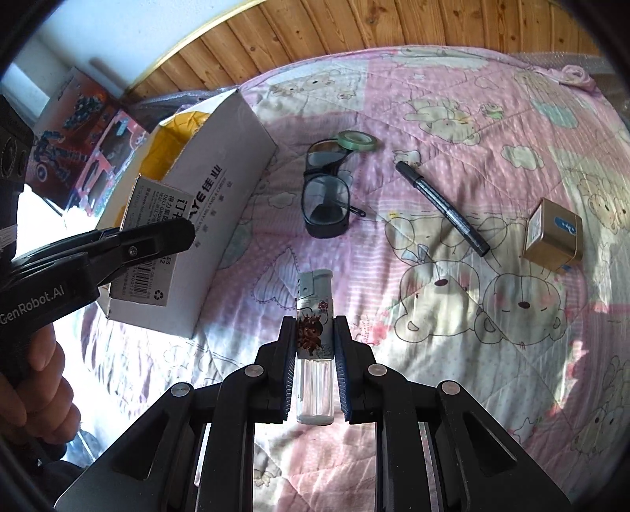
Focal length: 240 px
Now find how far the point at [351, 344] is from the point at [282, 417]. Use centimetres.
4.2
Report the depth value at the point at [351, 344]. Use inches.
3.8
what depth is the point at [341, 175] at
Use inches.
10.9
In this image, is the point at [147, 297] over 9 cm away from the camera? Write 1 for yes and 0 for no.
1
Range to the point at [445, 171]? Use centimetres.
22.7
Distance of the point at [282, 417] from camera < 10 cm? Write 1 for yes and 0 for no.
1
